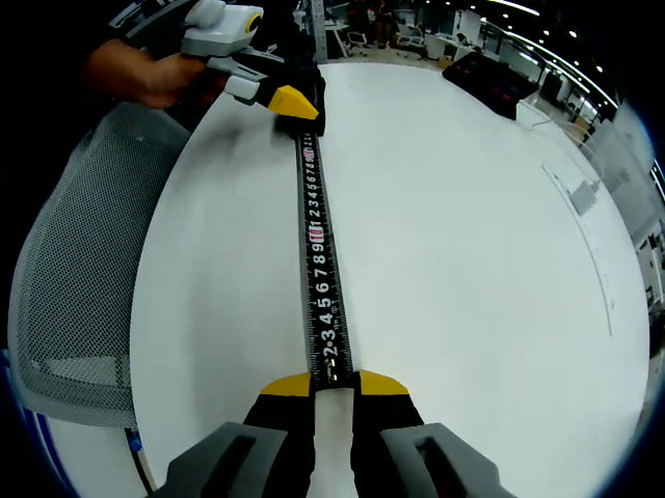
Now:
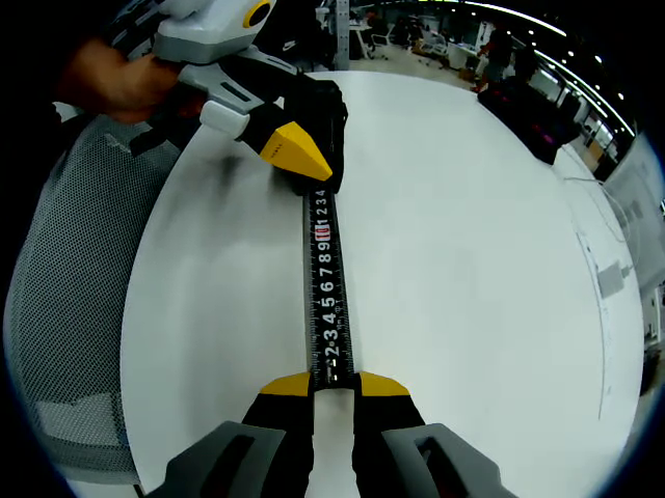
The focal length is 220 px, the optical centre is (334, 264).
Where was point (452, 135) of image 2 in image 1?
[417, 98]
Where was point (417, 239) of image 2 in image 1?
[391, 155]
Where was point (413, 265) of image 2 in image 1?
[390, 168]
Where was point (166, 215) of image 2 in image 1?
[189, 168]
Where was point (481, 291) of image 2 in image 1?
[450, 185]
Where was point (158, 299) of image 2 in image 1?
[184, 221]
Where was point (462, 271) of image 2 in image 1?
[431, 173]
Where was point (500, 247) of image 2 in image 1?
[462, 162]
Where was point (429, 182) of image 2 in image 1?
[398, 125]
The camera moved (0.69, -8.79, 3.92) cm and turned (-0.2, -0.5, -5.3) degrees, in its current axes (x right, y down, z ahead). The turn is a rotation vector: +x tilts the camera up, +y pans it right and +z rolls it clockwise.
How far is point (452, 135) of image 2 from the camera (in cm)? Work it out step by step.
Same point in image 1: (417, 98)
Lens distortion: too large to triangulate
Depth ~ 22.5 cm
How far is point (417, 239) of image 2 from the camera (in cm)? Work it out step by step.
Same point in image 1: (391, 155)
Lens distortion: too large to triangulate
Depth ~ 16.2 cm
